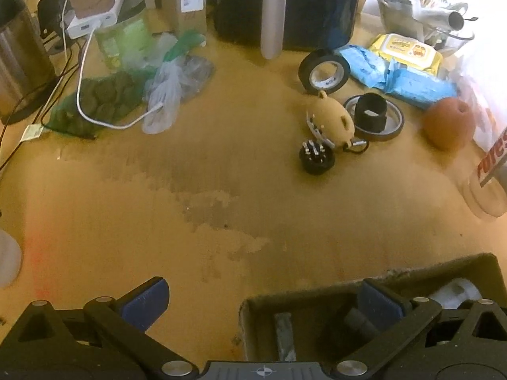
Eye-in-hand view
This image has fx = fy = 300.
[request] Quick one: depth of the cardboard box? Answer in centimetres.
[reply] 22.1
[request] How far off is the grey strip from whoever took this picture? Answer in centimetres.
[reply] 24.7
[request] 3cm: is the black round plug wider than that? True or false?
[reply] true
